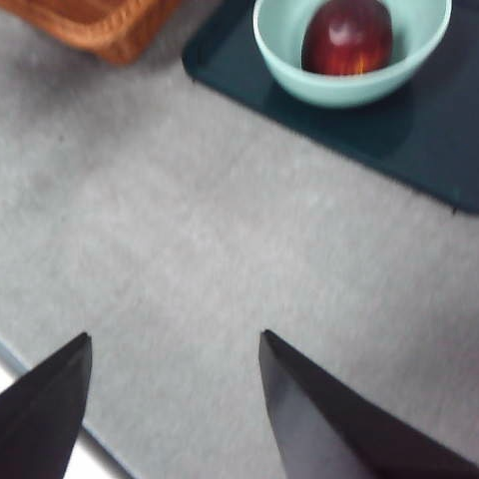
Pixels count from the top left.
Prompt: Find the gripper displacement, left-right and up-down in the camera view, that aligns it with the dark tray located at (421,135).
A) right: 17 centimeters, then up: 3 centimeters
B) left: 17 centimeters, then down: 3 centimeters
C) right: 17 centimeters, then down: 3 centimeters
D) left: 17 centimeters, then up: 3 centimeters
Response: A

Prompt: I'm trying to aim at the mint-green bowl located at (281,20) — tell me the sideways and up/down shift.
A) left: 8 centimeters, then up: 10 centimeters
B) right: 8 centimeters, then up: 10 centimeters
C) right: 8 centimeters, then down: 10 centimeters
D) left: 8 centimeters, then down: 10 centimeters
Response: B

